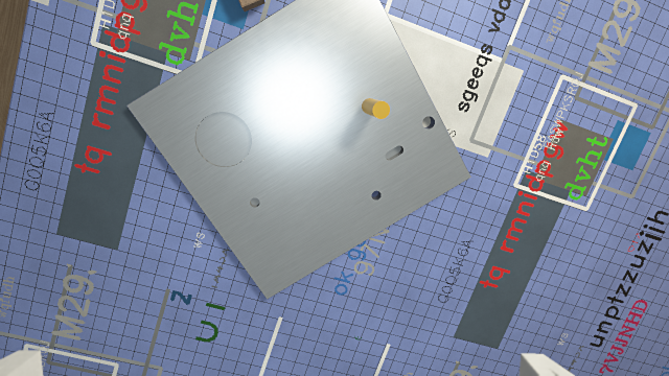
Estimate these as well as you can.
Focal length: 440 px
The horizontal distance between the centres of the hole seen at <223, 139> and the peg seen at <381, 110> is 12.2 centimeters.
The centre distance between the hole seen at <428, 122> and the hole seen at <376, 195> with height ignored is 7.6 centimeters.
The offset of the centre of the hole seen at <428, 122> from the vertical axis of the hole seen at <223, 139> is 17.0 centimeters.
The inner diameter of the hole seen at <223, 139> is 4.5 centimeters.
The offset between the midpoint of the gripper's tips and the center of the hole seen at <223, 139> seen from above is 5.1 centimeters.
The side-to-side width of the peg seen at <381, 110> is 1.3 centimeters.
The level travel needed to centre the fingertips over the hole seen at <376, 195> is 8.6 centimeters.
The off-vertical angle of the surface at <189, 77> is 90 deg.
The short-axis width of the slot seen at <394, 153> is 0.8 centimeters.
